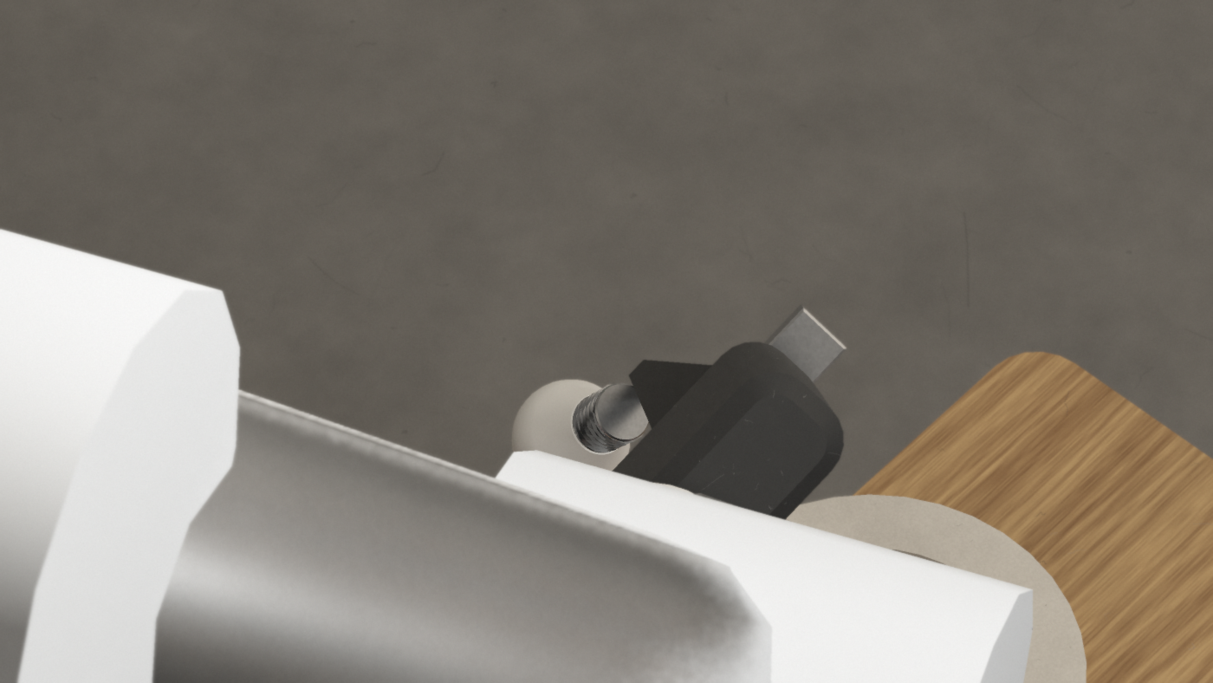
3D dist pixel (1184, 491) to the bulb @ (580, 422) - 1.2 ft
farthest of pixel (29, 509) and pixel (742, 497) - pixel (742, 497)
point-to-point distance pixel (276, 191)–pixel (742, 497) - 5.0 ft
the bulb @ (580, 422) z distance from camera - 4.0 ft
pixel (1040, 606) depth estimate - 4.8 ft
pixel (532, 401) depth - 4.0 ft
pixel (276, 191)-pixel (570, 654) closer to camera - pixel (570, 654)
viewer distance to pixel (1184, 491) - 5.1 ft
